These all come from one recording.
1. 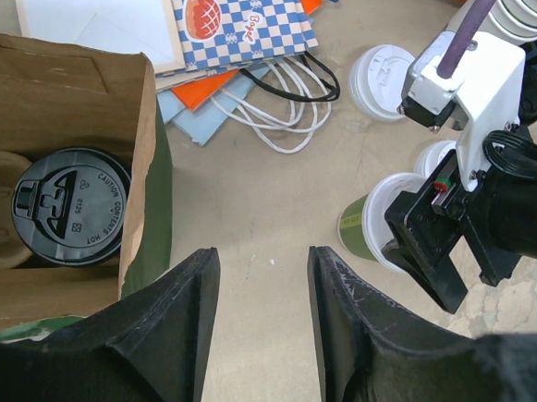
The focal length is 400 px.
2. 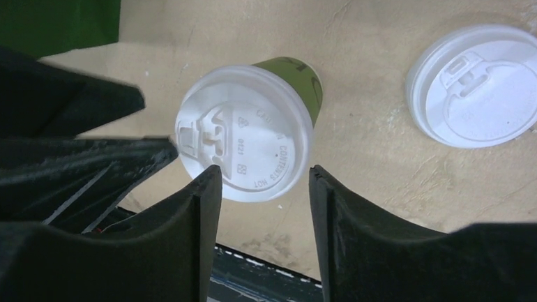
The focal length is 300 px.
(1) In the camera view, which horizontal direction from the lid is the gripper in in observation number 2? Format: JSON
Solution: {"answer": "left"}
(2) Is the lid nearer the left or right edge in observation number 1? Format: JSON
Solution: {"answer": "left"}
